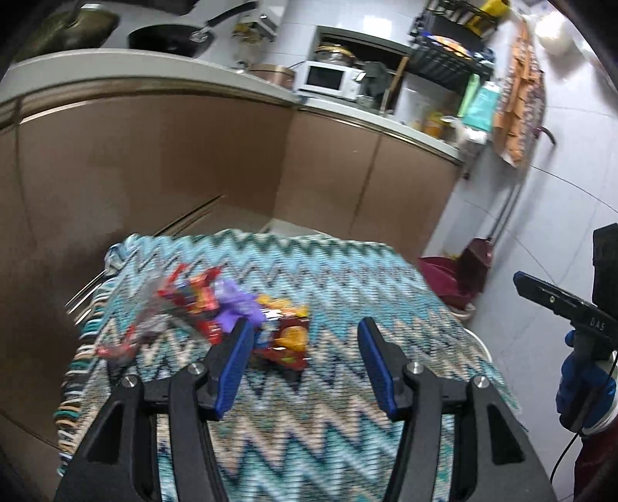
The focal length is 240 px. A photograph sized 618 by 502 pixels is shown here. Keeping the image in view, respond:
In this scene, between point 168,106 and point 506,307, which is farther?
point 506,307

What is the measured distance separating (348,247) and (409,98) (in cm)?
145.1

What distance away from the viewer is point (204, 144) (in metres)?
0.499

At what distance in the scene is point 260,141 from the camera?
2.659ft

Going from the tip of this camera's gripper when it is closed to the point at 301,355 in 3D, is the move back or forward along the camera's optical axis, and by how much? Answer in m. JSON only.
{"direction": "forward", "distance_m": 0.113}

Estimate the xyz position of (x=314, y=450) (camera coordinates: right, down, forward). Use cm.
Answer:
(0.8, 18.4, 17.4)

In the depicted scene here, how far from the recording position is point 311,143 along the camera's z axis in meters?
1.094

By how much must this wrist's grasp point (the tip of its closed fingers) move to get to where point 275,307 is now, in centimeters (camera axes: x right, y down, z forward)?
(-3.4, 1.9, 13.3)

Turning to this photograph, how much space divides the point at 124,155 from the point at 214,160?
31.4 centimetres

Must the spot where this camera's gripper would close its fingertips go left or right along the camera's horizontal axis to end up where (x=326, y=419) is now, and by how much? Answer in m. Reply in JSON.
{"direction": "right", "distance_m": 0.022}

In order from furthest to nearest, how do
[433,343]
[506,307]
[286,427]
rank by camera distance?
[506,307]
[433,343]
[286,427]

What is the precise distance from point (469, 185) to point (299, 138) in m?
0.861

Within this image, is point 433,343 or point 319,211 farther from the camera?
point 319,211

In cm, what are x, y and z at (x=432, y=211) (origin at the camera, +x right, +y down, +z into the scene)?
(67.1, -25.9, 111.7)

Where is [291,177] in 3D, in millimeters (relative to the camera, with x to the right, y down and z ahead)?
(-81, -439, 1211)

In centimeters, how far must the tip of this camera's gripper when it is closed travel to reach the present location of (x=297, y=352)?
13.1

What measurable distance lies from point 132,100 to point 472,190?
47.12 inches

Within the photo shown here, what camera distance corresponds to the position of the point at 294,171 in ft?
3.902

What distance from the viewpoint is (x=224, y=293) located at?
0.244m

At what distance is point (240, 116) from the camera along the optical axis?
0.596 meters

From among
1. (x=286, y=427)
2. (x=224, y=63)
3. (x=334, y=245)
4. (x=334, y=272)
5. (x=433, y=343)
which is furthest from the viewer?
(x=224, y=63)

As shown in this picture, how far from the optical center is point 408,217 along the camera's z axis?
1.173 meters

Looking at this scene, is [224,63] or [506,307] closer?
[506,307]

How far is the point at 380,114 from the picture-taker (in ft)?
4.004

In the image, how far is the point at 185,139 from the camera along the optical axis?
0.424m

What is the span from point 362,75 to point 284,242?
1247 millimetres

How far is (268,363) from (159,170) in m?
0.416
